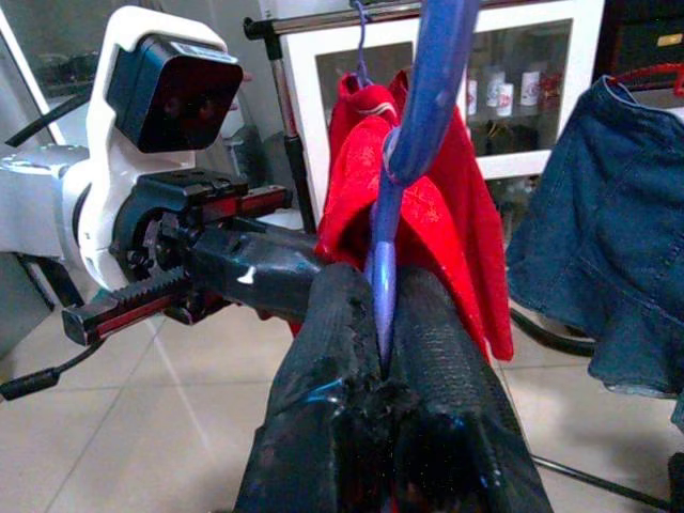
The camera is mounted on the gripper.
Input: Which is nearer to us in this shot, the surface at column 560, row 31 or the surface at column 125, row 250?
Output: The surface at column 125, row 250.
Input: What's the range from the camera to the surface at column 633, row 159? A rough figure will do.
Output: 512 mm.
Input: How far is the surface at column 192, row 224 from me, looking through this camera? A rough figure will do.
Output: 161 mm.
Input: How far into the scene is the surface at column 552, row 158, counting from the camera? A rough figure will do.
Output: 621 mm.
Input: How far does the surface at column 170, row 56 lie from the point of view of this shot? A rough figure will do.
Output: 141 mm.
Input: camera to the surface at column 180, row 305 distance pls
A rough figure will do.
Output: 168 mm.
